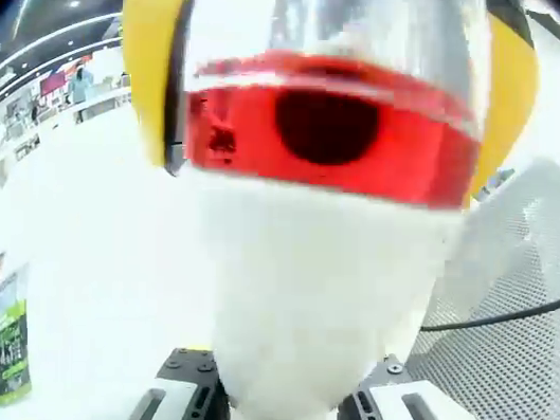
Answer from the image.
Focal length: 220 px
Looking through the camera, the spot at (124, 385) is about 7.2 cm away.
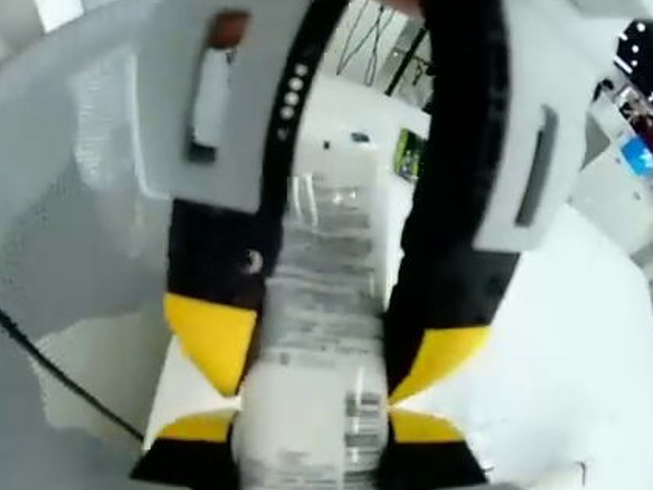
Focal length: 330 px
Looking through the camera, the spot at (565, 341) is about 33.4 cm away.
